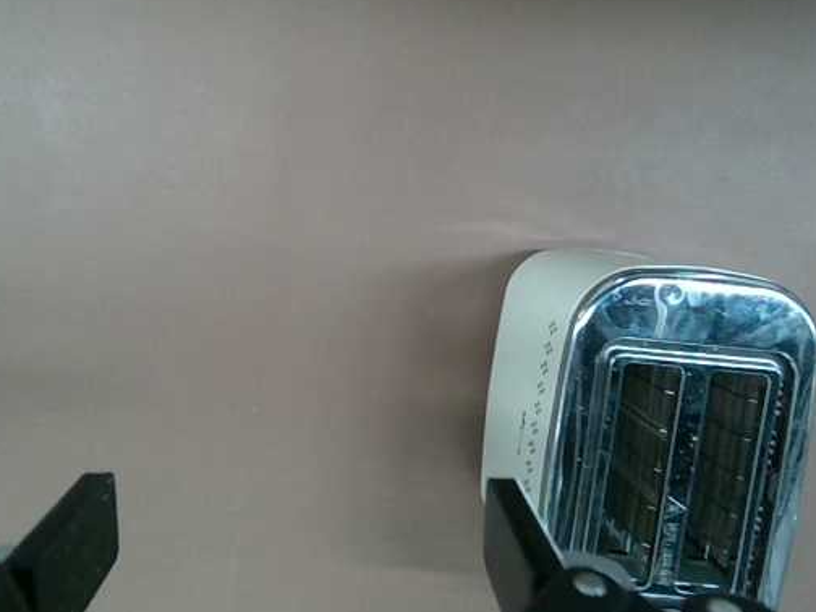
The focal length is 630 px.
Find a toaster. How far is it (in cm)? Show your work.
Location: (651, 397)
Edges: (622, 571), (673, 266)
Span in pixels = √((673 - 622)² + (571 - 266)²) = 309 px
Actual span ≈ 19.4 cm
Distance from the camera = focal length × actual span / span in pixels = 630 × 19.4 / 309 = 39.6 cm
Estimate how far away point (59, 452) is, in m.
0.55
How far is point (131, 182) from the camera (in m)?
0.53
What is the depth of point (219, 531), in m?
0.56
